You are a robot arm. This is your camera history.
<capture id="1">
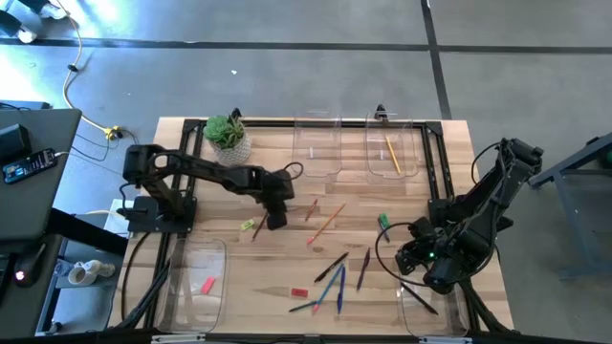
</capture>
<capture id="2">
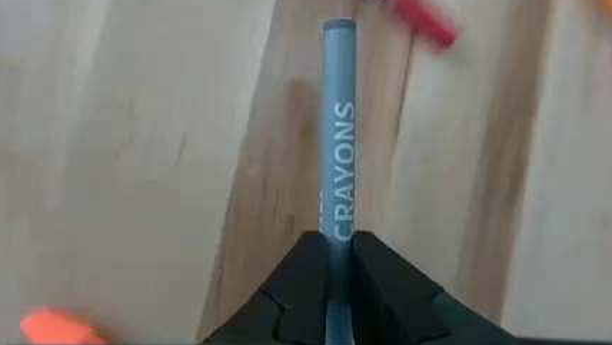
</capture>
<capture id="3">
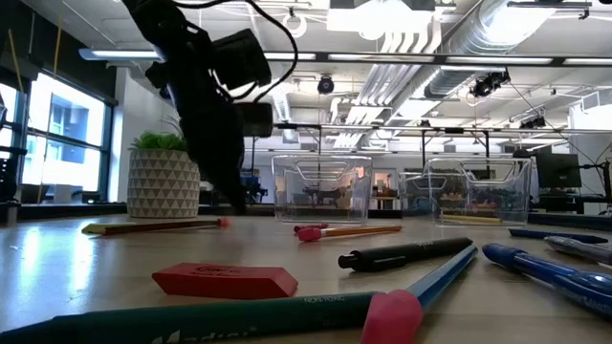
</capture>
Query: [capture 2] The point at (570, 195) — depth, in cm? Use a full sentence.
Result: The depth of the point at (570, 195) is 15 cm.
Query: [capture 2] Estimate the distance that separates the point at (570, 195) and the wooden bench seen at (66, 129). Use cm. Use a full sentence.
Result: Going straight from the point at (570, 195) to the wooden bench seen at (66, 129) covers 15 cm.
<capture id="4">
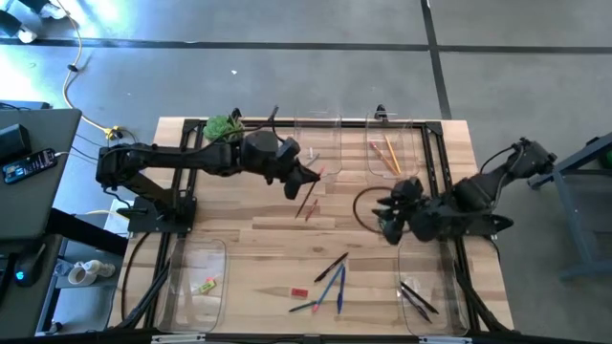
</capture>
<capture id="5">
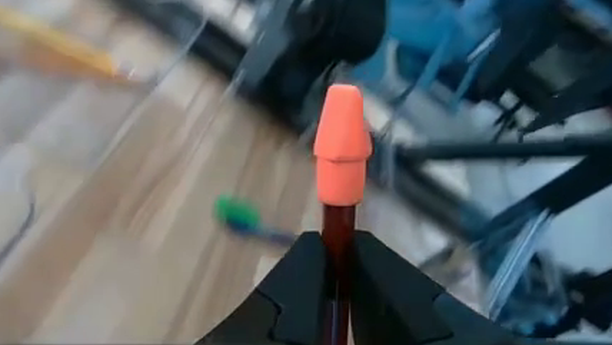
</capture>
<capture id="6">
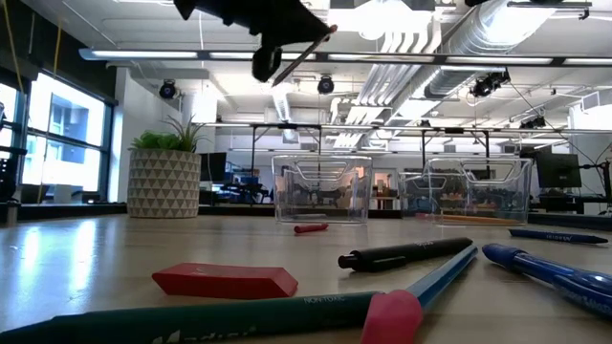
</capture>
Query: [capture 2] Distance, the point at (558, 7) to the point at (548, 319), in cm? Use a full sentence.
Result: Measured in 3D, the distance from the point at (558, 7) to the point at (548, 319) is 10 cm.
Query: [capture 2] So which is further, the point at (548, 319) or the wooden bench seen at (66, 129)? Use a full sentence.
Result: Of the point at (548, 319) and the wooden bench seen at (66, 129), the more distant from the viewpoint is the point at (548, 319).
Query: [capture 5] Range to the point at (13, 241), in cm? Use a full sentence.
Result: The scene depth at the point at (13, 241) is 31 cm.
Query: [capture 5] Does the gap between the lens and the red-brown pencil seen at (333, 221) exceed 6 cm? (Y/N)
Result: Y
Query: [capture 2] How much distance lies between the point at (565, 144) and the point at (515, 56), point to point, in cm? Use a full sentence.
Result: In the real scene, the point at (565, 144) and the point at (515, 56) are separated by 3 cm, point to point.
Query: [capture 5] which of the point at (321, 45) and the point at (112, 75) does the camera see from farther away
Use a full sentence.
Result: Comparing the point at (321, 45) with the point at (112, 75), the object at greater depth is the point at (321, 45).
